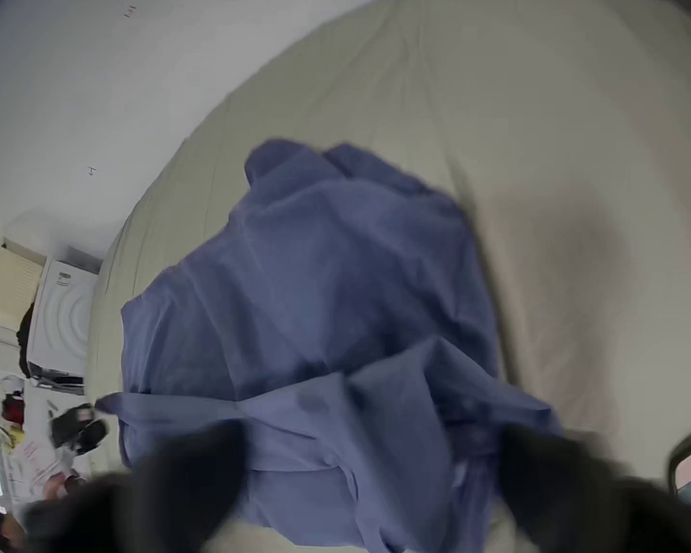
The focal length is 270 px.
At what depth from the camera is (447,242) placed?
0.493 feet

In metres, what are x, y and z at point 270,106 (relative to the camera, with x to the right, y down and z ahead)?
(-0.133, -0.292, 0.403)

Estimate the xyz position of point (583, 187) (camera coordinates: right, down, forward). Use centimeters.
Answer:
(15.1, -6.3, 12.6)

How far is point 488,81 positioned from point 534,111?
0.06 m

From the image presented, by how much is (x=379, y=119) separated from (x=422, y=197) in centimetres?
11.9

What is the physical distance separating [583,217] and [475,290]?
89mm

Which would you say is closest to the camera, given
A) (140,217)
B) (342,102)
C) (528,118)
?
(528,118)

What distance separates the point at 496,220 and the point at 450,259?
1.82 inches

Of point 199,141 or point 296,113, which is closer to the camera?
point 296,113

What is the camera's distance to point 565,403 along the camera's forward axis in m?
0.10

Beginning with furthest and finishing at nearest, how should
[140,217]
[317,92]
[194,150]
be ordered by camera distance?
[140,217], [194,150], [317,92]

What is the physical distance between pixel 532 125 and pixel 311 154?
0.604ft

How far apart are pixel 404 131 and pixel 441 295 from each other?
0.519ft

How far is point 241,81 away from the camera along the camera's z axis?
681mm

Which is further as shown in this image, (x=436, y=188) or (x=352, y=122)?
(x=352, y=122)

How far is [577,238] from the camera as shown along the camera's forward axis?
12.3 cm

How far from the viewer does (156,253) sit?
18.60 inches

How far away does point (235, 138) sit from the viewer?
0.43 m

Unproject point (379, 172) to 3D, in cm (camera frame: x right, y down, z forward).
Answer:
(2.6, -8.3, 20.5)

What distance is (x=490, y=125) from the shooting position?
173 millimetres

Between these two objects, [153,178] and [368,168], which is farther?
[153,178]

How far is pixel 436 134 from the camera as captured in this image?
0.648 feet

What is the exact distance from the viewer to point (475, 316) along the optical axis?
0.431 ft
